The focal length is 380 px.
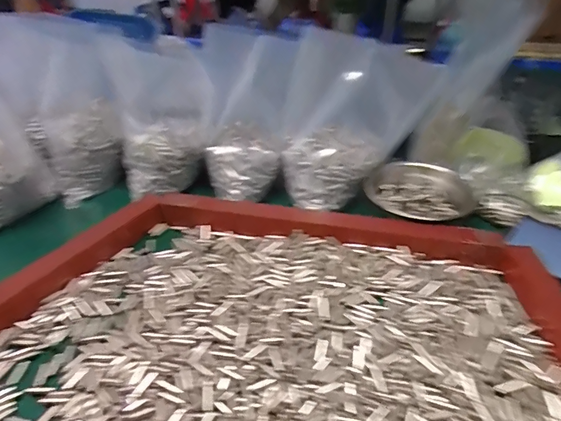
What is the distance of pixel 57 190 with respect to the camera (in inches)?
21.24

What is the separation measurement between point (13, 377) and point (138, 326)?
0.105 meters

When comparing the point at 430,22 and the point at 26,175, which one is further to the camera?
the point at 430,22

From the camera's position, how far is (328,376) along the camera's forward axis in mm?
314

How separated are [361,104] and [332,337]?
0.271 meters

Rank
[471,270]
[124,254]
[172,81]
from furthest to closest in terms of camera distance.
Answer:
[172,81] > [124,254] > [471,270]

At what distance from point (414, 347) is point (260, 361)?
0.439ft

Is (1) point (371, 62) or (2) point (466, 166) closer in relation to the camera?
(1) point (371, 62)

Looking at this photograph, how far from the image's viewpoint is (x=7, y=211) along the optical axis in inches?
18.99

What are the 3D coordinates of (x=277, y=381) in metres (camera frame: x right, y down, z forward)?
(-0.003, 0.138, 0.309)

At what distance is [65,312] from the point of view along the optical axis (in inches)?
14.94

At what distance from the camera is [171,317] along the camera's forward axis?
36.7 cm

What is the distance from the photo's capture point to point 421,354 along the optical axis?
0.324 metres

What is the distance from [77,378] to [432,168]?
457mm

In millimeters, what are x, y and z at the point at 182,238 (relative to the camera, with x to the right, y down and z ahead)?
(-120, 35, 469)

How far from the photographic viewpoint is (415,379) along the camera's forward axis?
305mm

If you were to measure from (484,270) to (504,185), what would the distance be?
0.485 ft

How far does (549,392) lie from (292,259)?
250 mm

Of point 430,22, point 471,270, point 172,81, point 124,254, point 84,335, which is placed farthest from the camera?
point 430,22

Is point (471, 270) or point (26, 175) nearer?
point (471, 270)

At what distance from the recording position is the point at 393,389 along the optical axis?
0.297 meters

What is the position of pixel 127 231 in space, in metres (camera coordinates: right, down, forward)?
(-0.187, 0.026, 0.464)

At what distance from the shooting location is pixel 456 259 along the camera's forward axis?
41.7 cm
